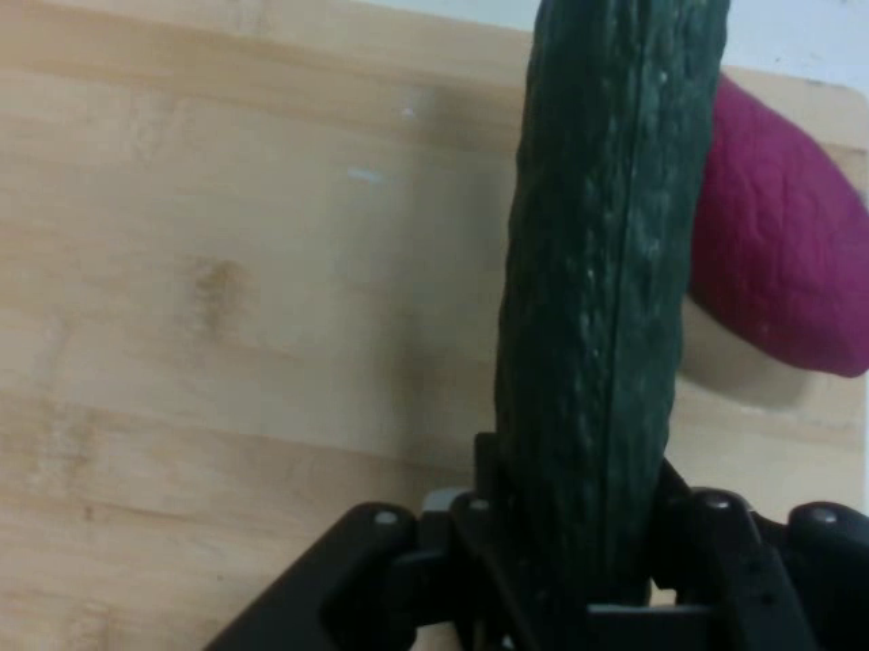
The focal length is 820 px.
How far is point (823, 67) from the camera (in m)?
0.26
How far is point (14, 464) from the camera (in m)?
0.21
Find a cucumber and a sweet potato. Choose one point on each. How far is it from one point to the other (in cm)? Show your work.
Cucumber: pixel (604, 297), depth ≈ 13.3 cm
Sweet potato: pixel (788, 257), depth ≈ 19.3 cm
Difference across the image ≈ 5.6 cm
Depth difference = 19.3 - 13.3 = 6.0 cm
Distance = √(difference across the image² + depth difference²) = √(5.6² + 6.0²) = 8.2 cm
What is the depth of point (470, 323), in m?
0.23
